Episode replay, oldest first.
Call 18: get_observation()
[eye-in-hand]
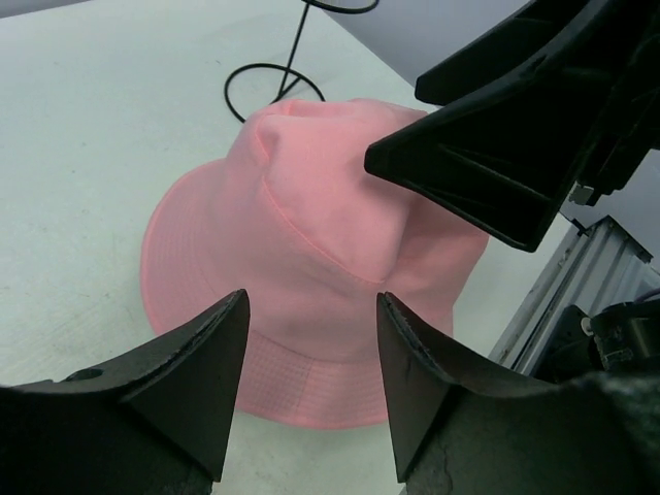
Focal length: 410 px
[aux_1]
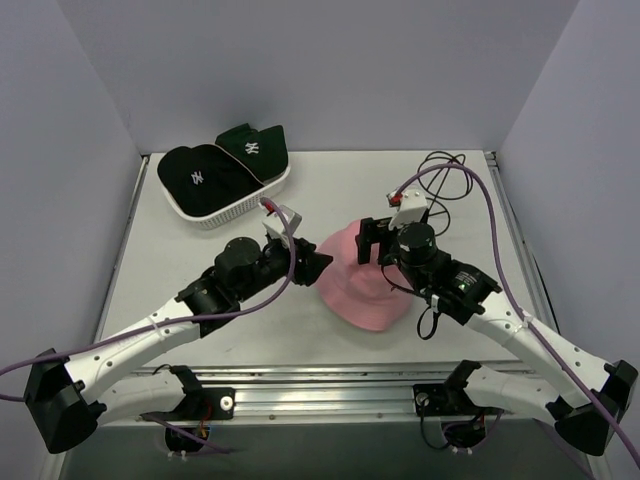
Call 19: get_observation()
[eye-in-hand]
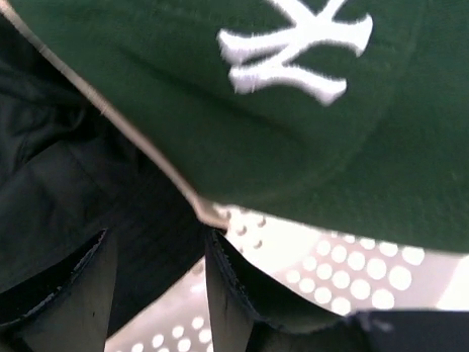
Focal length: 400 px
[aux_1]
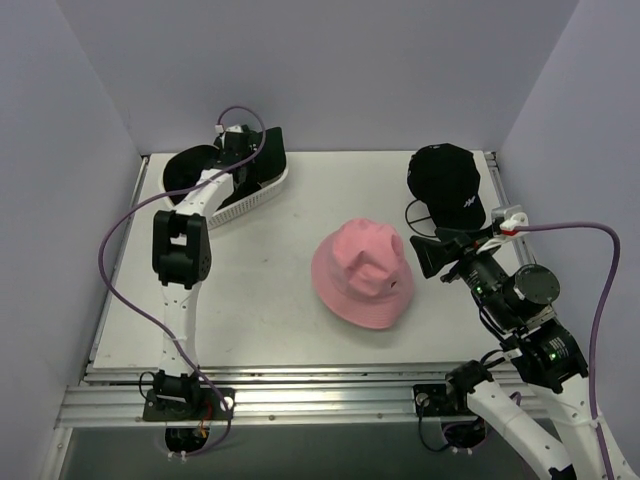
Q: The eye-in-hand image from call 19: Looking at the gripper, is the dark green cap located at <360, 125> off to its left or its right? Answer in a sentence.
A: With respect to the fingers, the dark green cap located at <360, 125> is located on the right.
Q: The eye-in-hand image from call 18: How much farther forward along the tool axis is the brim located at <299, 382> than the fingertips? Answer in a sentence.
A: For the fingertips to be even with the brim located at <299, 382>, the arm must advance 1.9 cm.
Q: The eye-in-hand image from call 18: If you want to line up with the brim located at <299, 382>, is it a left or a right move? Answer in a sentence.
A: Relative to the gripper, the brim located at <299, 382> is on the left.
